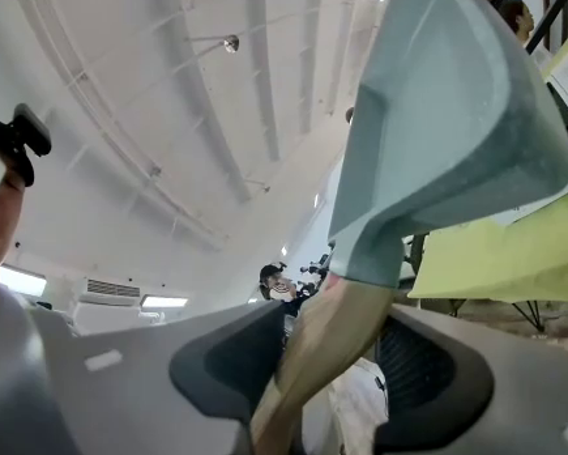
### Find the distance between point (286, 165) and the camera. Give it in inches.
219.7 inches, roughly.

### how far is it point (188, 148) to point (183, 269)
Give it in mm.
2491 millimetres or so.

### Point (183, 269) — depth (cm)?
The depth is 414.0 centimetres.

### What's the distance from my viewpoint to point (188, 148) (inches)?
It's roughly 116.6 inches from the lens.

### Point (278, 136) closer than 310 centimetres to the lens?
no

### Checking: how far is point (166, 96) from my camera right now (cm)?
It's roughly 213.2 centimetres from the lens.

